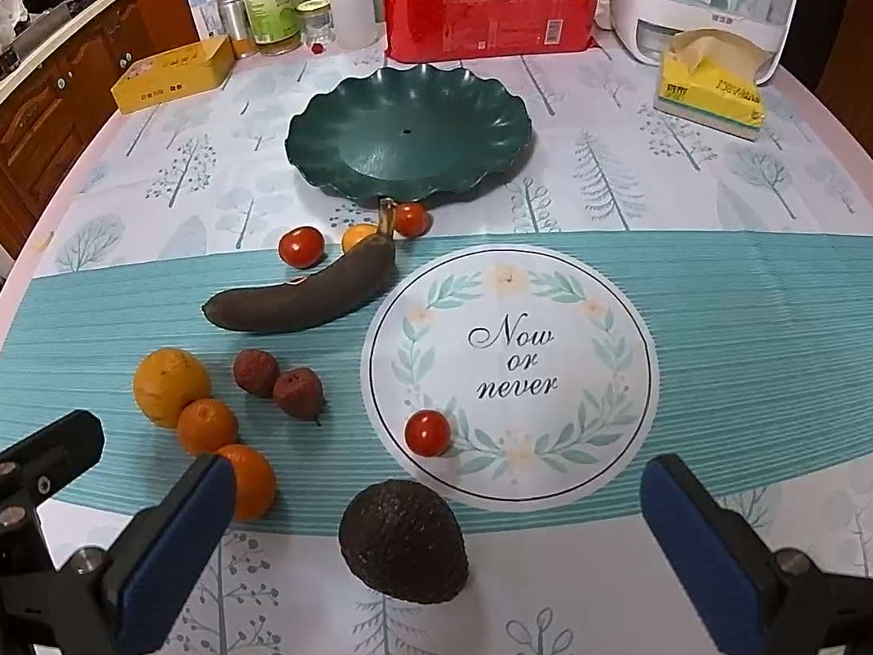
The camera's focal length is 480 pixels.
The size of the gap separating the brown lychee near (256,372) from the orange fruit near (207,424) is 0.7 in.
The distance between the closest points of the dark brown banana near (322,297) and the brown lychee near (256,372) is 0.9 in.
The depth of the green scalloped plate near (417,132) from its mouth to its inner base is 0.7 in.
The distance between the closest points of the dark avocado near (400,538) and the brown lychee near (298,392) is 3.0 in.
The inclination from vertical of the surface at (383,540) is 80°.
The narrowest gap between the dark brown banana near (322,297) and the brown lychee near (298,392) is 1.6 in.
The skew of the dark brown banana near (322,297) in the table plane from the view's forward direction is 66°.
